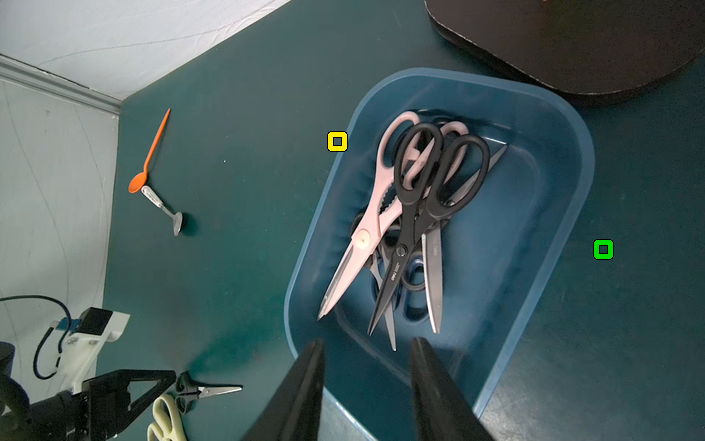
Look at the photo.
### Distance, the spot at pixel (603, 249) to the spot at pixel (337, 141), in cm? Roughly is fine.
26

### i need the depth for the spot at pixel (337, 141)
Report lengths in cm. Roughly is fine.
30

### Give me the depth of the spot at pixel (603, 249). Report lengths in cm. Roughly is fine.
18

